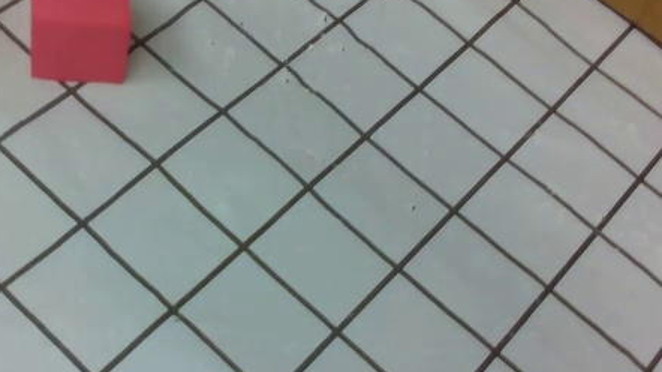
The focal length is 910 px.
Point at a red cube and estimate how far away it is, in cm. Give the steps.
Location: (83, 17)
Endpoints: (32, 17), (129, 17)
Size in pixels = 129 - 32 = 97 px
Physical size ≈ 3.7 cm
Distance = focal length · physical size / size in pixels = 910 · 3.7 / 97 = 34.7 cm
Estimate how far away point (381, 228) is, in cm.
36.9
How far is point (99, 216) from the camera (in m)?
0.347
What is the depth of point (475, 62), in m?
0.421
